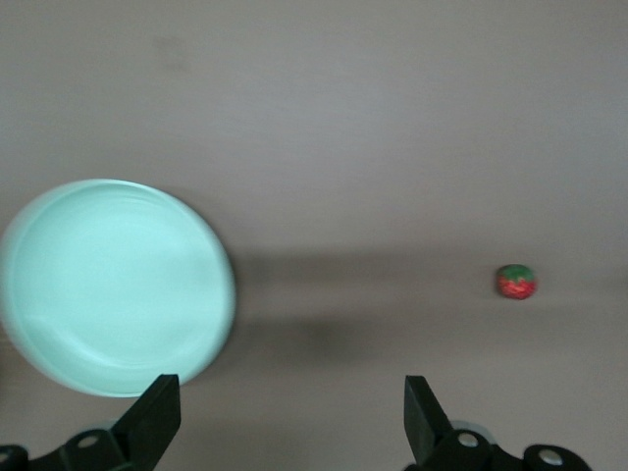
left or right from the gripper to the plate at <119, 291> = left
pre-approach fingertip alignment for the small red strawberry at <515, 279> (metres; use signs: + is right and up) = (0.19, 0.01)
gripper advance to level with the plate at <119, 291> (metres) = 0.19
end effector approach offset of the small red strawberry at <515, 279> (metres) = 0.19
